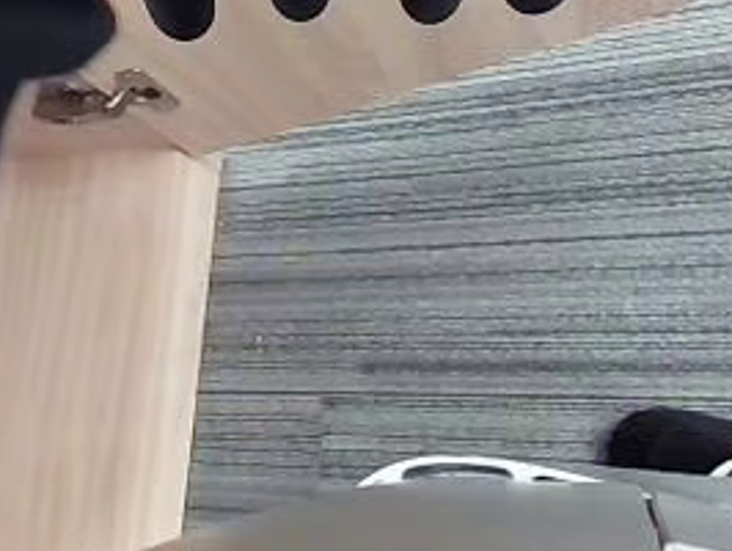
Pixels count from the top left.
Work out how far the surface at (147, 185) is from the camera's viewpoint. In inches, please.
26.3 inches
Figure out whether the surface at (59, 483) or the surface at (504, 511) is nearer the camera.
The surface at (504, 511)
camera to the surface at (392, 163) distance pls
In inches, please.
27.1 inches
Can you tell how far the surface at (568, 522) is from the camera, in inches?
3.0 inches
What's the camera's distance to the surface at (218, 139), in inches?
24.4 inches
